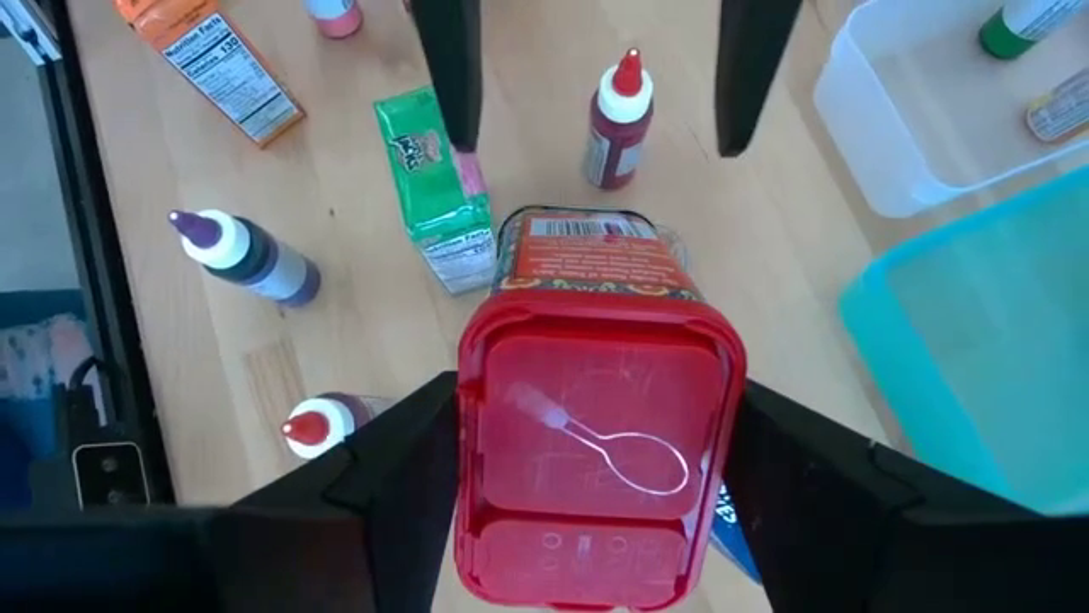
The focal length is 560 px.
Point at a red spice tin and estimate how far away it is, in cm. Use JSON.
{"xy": [594, 424], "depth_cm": 9.1}
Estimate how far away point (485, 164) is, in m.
0.381
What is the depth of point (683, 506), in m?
0.096
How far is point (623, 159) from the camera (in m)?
0.333
